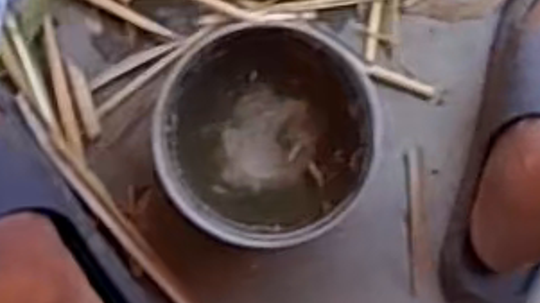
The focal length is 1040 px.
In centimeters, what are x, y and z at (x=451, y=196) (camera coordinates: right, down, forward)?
(14.6, 3.6, 82.7)

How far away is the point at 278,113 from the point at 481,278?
20.7 cm

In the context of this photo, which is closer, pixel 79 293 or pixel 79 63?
pixel 79 293

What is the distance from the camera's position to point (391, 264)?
0.83m

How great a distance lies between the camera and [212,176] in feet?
2.65

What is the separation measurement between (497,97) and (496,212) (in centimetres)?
10.5

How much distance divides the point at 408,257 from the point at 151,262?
202mm

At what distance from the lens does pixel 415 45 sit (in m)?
0.82

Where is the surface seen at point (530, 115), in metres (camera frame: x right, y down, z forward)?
(0.196, -0.027, 0.770)

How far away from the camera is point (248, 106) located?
80.1 cm

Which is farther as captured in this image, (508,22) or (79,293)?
(508,22)

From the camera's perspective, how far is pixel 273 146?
818mm

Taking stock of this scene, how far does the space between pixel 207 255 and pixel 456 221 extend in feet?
0.66

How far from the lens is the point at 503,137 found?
786mm

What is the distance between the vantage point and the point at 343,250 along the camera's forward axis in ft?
2.72

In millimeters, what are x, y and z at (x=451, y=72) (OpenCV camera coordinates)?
(146, -64, 826)

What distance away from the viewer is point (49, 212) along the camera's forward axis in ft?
2.52

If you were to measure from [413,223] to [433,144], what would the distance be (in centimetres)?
6.5

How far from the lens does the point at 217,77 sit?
0.79 metres

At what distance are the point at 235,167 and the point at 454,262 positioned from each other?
189 mm
